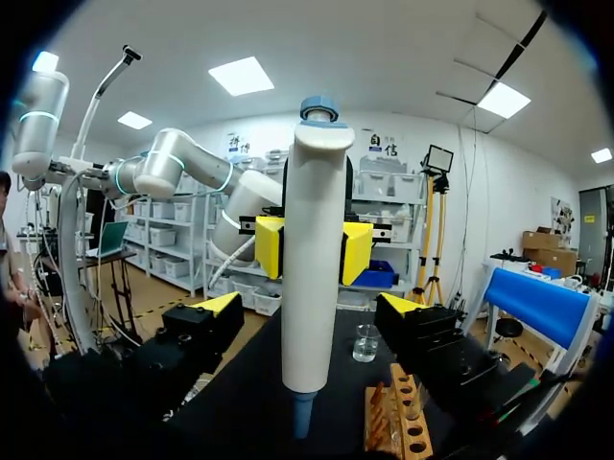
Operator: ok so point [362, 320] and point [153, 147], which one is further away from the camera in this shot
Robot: Point [362, 320].
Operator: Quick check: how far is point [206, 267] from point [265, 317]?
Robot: 0.94 meters.
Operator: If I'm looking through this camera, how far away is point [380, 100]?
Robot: 2.05 meters.
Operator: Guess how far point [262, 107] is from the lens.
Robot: 2.46 meters.
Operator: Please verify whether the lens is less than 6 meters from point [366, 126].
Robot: Yes.
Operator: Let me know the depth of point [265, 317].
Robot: 2.01 meters.
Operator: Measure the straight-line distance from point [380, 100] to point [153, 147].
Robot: 2.47 meters.
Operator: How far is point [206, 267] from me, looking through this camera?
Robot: 2.21 meters.
